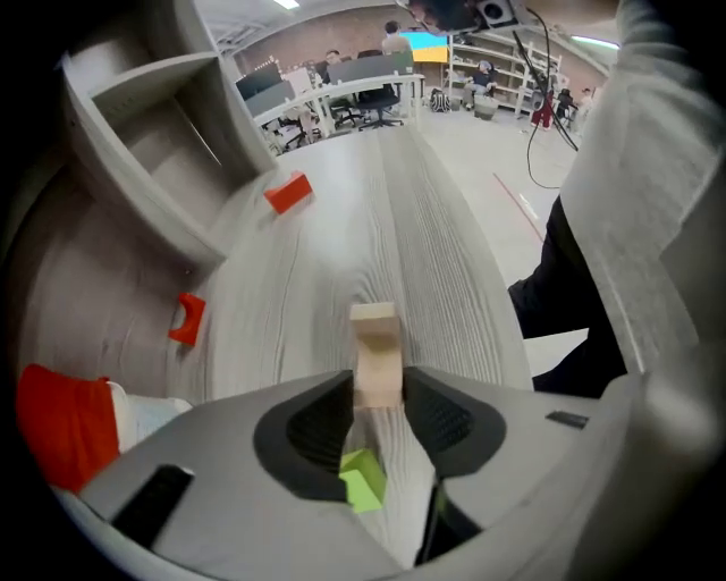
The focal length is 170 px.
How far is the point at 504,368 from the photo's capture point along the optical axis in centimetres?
9.3

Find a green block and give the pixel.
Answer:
(363, 479)

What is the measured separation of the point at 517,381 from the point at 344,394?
117 mm

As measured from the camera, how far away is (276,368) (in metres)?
0.120

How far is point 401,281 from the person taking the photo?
0.134m

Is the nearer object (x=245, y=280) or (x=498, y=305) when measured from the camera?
(x=498, y=305)

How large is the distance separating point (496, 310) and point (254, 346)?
0.202 meters

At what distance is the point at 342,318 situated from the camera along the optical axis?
0.426ft

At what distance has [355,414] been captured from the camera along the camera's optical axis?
0.098 metres

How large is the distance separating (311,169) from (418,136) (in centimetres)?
20.5

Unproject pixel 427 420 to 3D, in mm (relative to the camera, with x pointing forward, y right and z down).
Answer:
(83, 32, 79)

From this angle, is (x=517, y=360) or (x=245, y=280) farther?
(x=245, y=280)

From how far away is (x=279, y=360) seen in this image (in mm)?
122

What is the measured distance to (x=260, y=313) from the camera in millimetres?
144

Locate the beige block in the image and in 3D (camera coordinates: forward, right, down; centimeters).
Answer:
(377, 340), at (12.1, 0.3, 4.0)

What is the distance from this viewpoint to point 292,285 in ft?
0.495

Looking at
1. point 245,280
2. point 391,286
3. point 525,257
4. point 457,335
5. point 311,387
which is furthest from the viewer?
point 525,257

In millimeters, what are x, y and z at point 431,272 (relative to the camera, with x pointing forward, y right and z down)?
(133, 48, -11)

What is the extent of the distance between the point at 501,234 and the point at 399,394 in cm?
119.1
